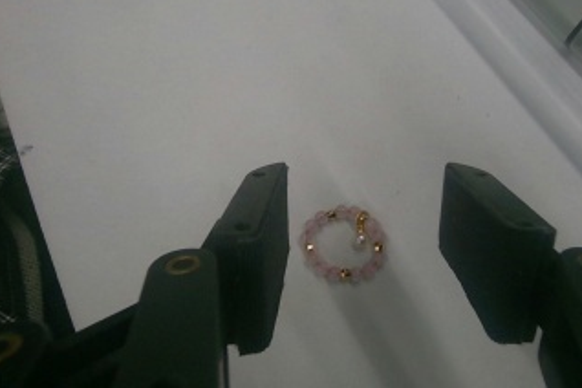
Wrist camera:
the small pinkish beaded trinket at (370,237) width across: 0.028 m
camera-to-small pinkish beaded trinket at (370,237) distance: 0.136 m
